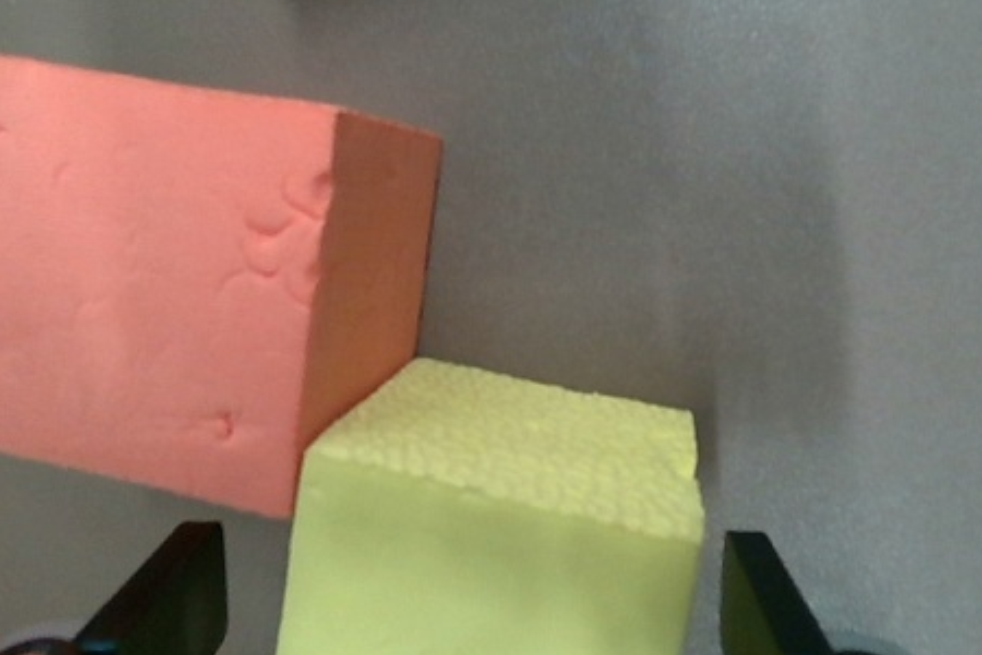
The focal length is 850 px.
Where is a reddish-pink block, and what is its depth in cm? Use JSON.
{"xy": [195, 282], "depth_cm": 12.4}
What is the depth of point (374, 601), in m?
0.123
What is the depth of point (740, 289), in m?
0.170
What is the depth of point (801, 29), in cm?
16.4
